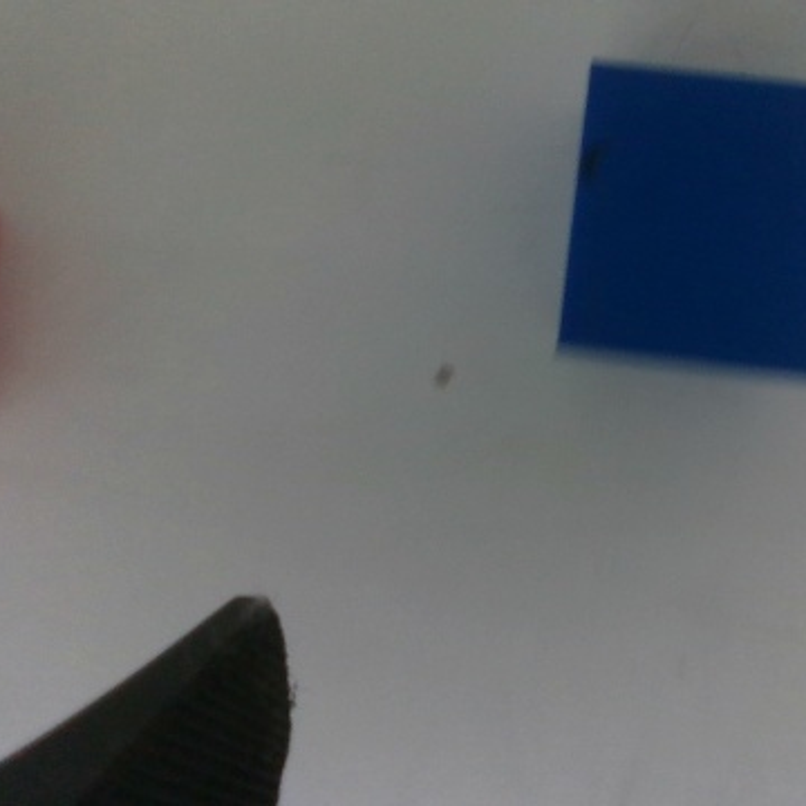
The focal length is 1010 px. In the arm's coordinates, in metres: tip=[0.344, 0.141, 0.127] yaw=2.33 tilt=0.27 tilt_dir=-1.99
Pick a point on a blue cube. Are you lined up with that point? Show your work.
Blue cube: pixel (719, 166)
Going straight down, the gripper lands at: (621, 487)
Error right in the picture ≈ 0.017 m
Error up in the picture ≈ 0.066 m
Picture right, in the arm's axes = (cos(yaw), sin(yaw)) = (cos(2.33), sin(2.33)) = (-0.688, 0.725)
Picture up, in the arm's axes = (-sin(yaw), cos(yaw)) = (-0.725, -0.688)
Move = error right · picture right + error up · picture up = 0.017 · (-0.688, 0.725) + 0.066 · (-0.725, -0.688) = (-0.060, -0.033) m
New position = tip + move = (0.344, 0.141) + (-0.060, -0.033) = (0.284, 0.108) m
Distance to move = √((-0.060)² + (-0.033)²) = 0.068 m
Lined up (within 0.02 m)? 0.068 ≥ 0.02, so no
